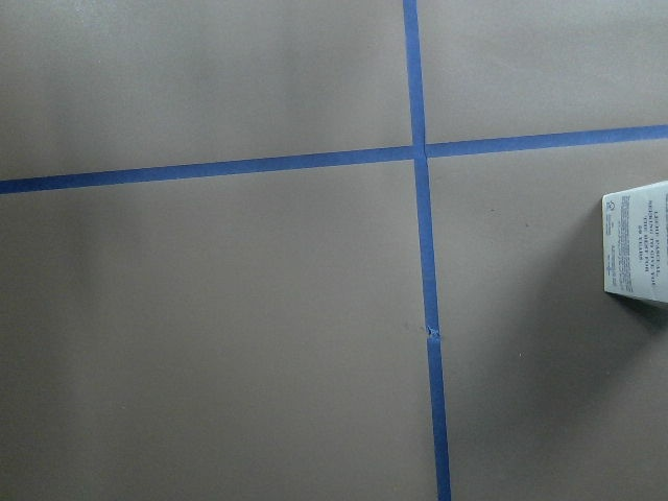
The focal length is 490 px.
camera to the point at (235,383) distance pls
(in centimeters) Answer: 36.7
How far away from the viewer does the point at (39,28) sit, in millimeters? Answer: 363
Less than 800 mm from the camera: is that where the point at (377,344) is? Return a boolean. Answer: True
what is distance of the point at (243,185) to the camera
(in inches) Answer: 14.2
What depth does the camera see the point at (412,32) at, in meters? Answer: 0.352
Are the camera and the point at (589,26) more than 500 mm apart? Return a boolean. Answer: False
